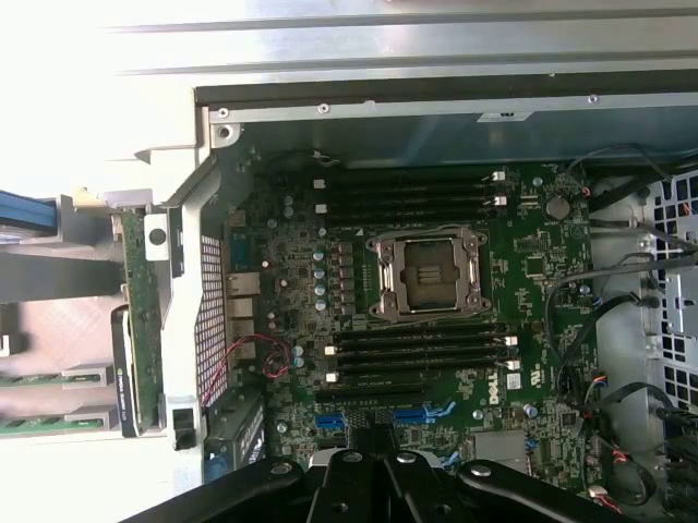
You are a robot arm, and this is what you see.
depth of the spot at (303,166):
34cm
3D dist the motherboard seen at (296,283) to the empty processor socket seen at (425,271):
11cm
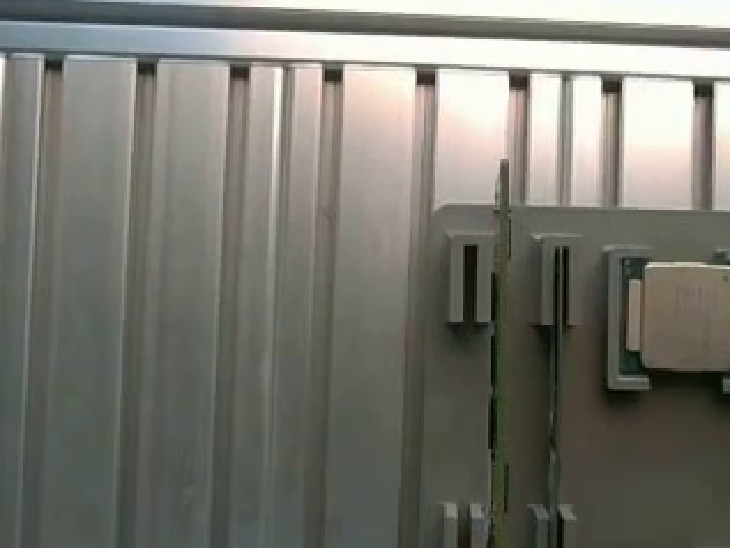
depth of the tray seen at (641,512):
36cm
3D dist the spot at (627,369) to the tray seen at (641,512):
6cm
